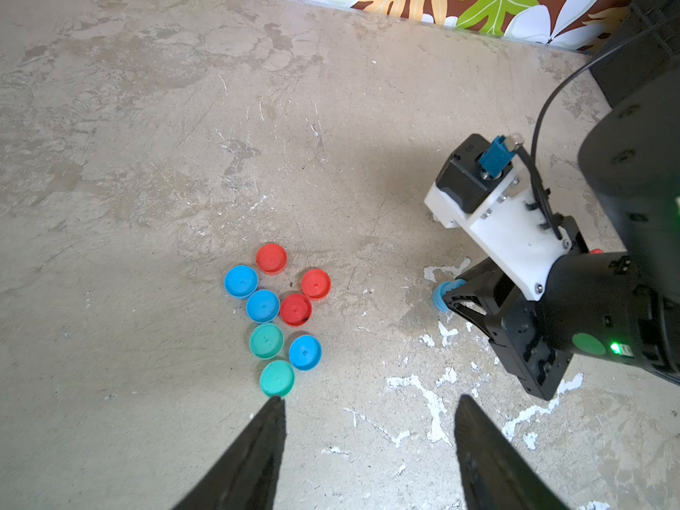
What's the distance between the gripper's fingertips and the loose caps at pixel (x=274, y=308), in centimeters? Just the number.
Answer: 17
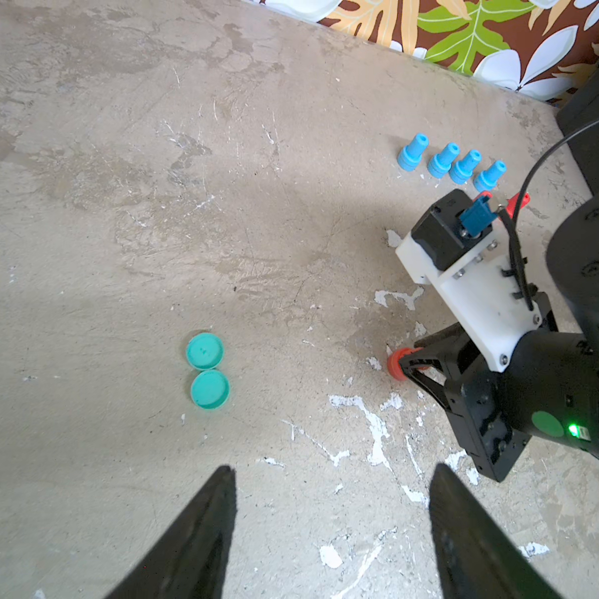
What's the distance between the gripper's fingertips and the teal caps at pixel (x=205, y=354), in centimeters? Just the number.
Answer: 18
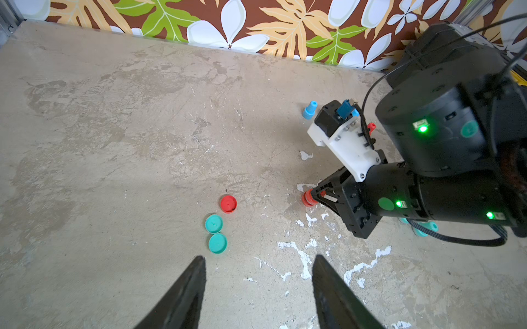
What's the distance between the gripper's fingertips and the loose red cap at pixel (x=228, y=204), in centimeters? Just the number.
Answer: 21
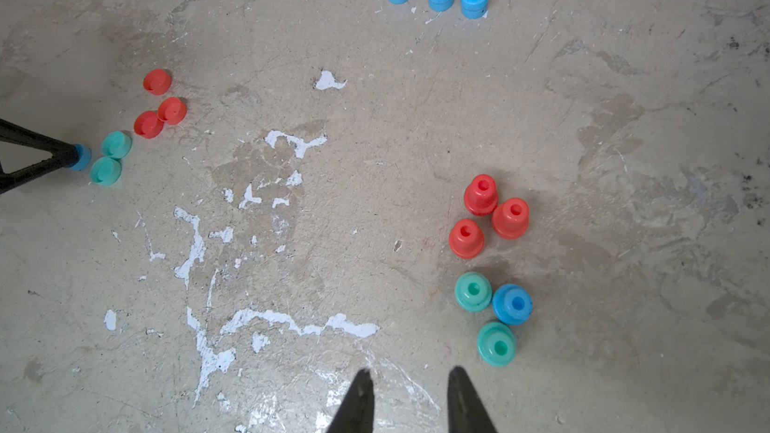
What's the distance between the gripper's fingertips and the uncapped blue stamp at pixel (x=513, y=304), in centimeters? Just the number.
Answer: 13
